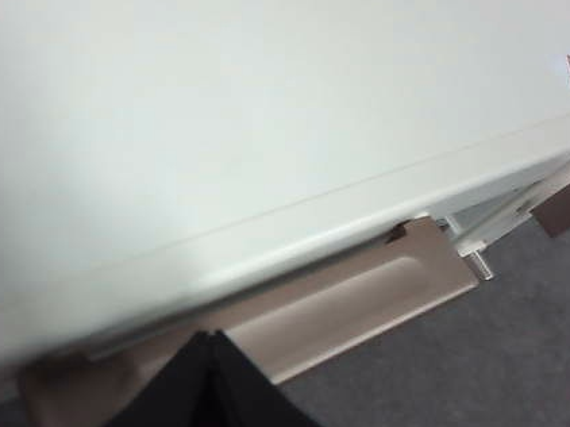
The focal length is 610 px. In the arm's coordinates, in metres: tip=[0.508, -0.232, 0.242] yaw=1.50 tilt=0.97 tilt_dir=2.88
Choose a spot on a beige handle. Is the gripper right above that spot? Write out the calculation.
Beige handle: at (332, 308)
Going straight down, the gripper lands at: (188, 407)
Error right in the image ≈ 0.044 m
Error up in the image ≈ 0.034 m
Image right, in the arm's axes = (cos(yaw), sin(yaw)) = (cos(1.50), sin(1.50)) = (0.071, 0.997)
Image up, in the arm's axes = (-sin(yaw), cos(yaw)) = (-0.997, 0.071)
Move = error right * image right + error up * image up = 0.044 * (0.071, 0.997) + 0.034 * (-0.997, 0.071) = (-0.031, 0.046) m
New position = tip + move = (0.508, -0.232) + (-0.031, 0.046) = (0.477, -0.186) m
Length of the move = sqrt((-0.031)^2 + 0.046^2) = 0.055 m
Lined up (within 0.02 m)? 0.055 >= 0.02, so no
